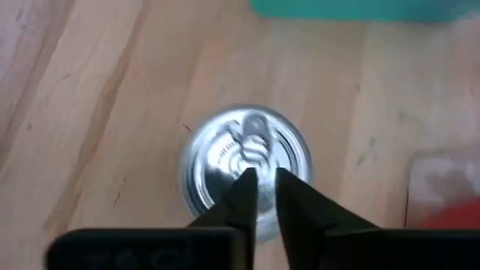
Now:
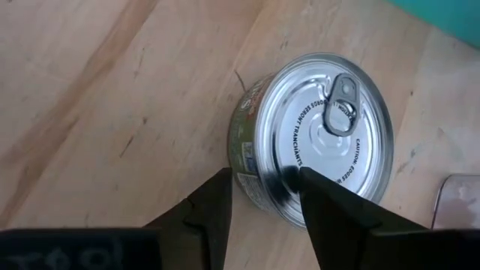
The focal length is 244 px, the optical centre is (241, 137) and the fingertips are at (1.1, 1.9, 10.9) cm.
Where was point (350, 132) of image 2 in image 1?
[268, 154]
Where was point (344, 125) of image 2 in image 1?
[263, 150]
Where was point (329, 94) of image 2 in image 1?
[241, 134]
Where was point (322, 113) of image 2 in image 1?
[240, 149]
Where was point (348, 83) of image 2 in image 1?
[257, 121]
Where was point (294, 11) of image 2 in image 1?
[224, 60]
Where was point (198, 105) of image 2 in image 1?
[160, 157]
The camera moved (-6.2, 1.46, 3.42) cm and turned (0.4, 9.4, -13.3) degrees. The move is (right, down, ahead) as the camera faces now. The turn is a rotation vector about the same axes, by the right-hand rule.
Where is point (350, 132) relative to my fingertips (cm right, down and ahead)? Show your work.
In image 1: (268, 154)
Lens distortion: small
With the camera's turn undone = (268, 154) rotated by (-0.4, -9.4, 13.3) degrees = (223, 157)
Parallax in x = 223 - 350 = -127 px
Pixels from centre = 223 - 241 = -18 px
Depth = (focal length · move right - pixels from centre · move ahead) / parallax = (244 · (-6.2) - (-18) · 3.42) / (-127) = (-1512.8 - (-61.56)) / (-127) = -1451.24 / (-127) = 11.4 cm
Right of the camera = (x - centre x) · depth / focal length = (350 - 241) · 11.4 / 244 = 5.1 cm
Down from the camera = (y - centre y) · depth / focal length = (132 - 137) · 11.4 / 244 = -0.2 cm
Offset = (right, down, depth) - fingertips = (5.1, -0.2, 11.4) - (1.1, 1.9, 10.9) = (4.0, -2.1, 0.5) cm
Between the fingers? maybe
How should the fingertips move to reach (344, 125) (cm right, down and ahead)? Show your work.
In image 1: (263, 150)
Lens distortion: small
With the camera's turn undone = (263, 150) rotated by (-0.4, -9.4, 13.3) degrees = (219, 152)
Parallax in x = 219 - 344 = -125 px
Pixels from centre = 219 - 241 = -22 px
Depth = (focal length · move right - pixels from centre · move ahead) / parallax = (244 · (-6.2) - (-22) · 3.42) / (-125) = (-1512.8 - (-75.24)) / (-125) = -1437.56 / (-125) = 11.5 cm
Right of the camera = (x - centre x) · depth / focal length = (344 - 241) · 11.5 / 244 = 4.9 cm
Down from the camera = (y - centre y) · depth / focal length = (125 - 137) · 11.5 / 244 = -0.6 cm
Offset = (right, down, depth) - fingertips = (4.9, -0.6, 11.5) - (1.1, 1.9, 10.9) = (3.8, -2.5, 0.6) cm
Between the fingers? no
